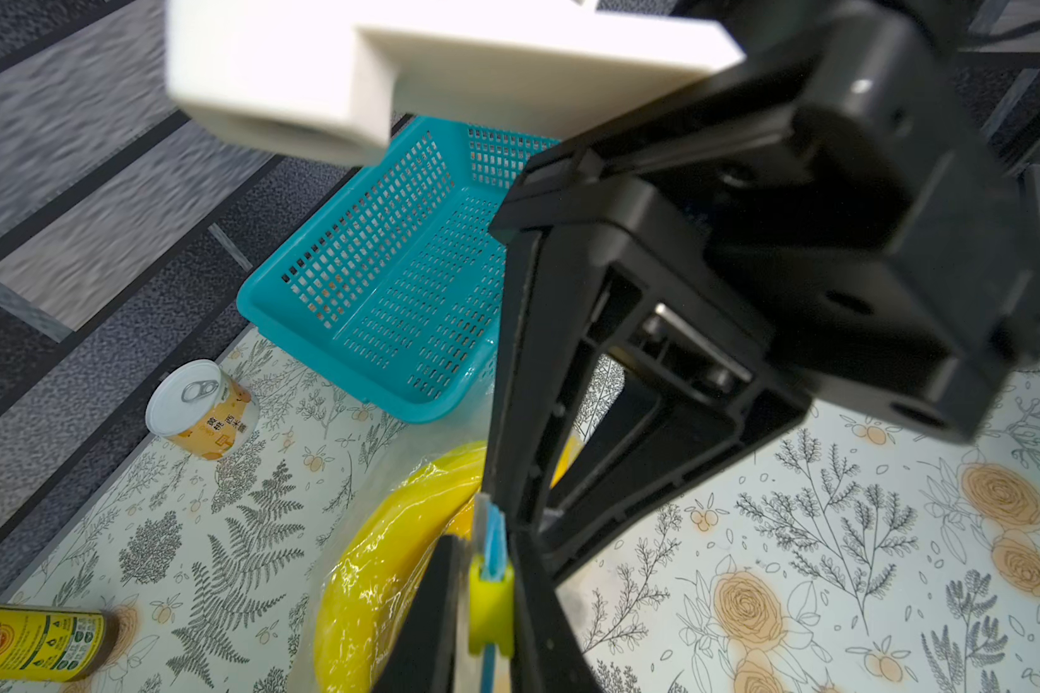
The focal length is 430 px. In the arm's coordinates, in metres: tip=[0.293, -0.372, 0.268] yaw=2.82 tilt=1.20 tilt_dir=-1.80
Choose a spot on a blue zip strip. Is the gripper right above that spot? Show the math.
Blue zip strip: at (495, 539)
Going straight down, the gripper lands at: (477, 552)
Error right in the picture ≈ 0.007 m
Error up in the picture ≈ -0.002 m
Picture right, in the arm's axes = (cos(yaw), sin(yaw)) = (cos(2.82), sin(2.82)) = (-0.949, 0.316)
Picture up, in the arm's axes = (-sin(yaw), cos(yaw)) = (-0.316, -0.949)
Move = error right × picture right + error up × picture up = 0.007 × (-0.949, 0.316) + (-0.002) × (-0.316, -0.949) = (-0.006, 0.004) m
New position = tip + move = (0.293, -0.372) + (-0.006, 0.004) = (0.287, -0.368) m
Distance to move = √((-0.006)² + 0.004²) = 0.007 m
Lined up (within 0.02 m)? 0.007 < 0.02, so yes
